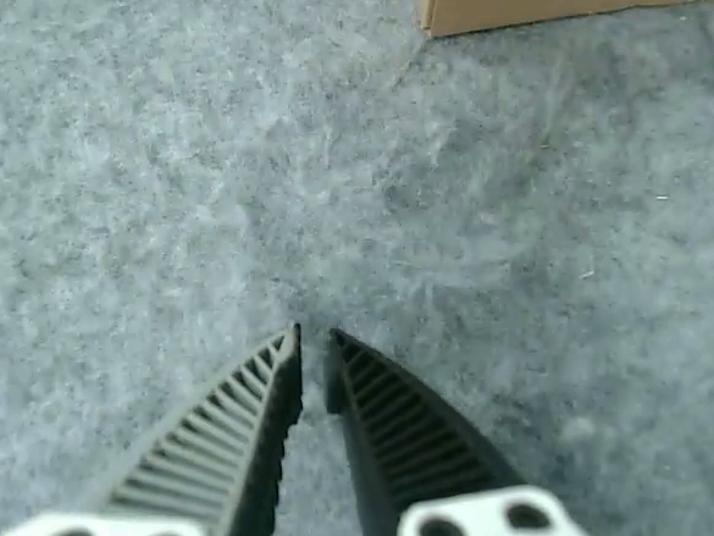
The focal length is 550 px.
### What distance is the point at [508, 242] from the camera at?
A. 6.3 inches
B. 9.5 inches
A. 6.3 inches

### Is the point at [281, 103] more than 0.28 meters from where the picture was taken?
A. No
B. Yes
A. No

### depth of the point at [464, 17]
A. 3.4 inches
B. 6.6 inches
B. 6.6 inches

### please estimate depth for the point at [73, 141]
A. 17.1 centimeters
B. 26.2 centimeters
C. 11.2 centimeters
A. 17.1 centimeters

